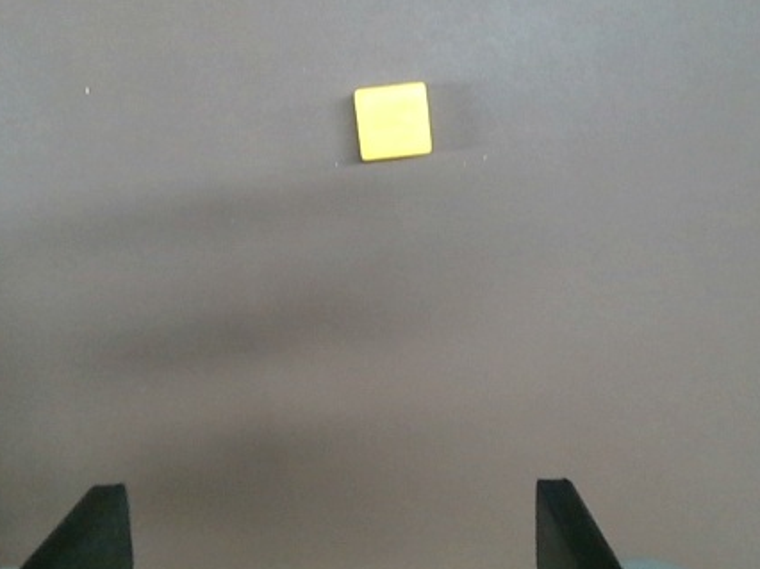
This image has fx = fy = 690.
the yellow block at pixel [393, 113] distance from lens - 48.8 cm
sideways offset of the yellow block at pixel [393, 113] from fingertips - right by 2.4 cm
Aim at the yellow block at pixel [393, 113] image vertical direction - up
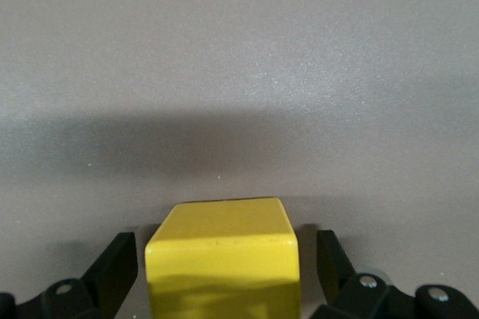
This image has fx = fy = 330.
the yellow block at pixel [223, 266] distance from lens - 10.7 cm
